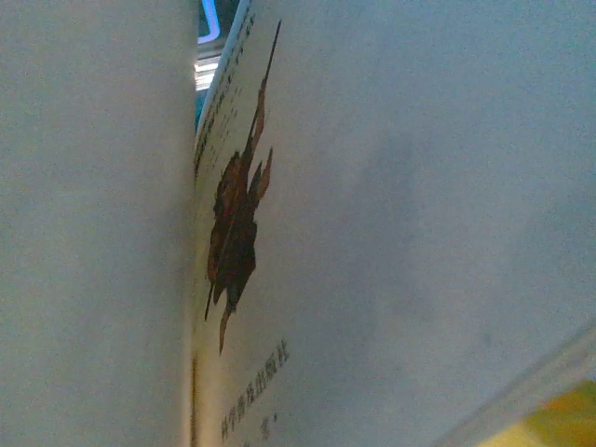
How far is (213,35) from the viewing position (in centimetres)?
63.3
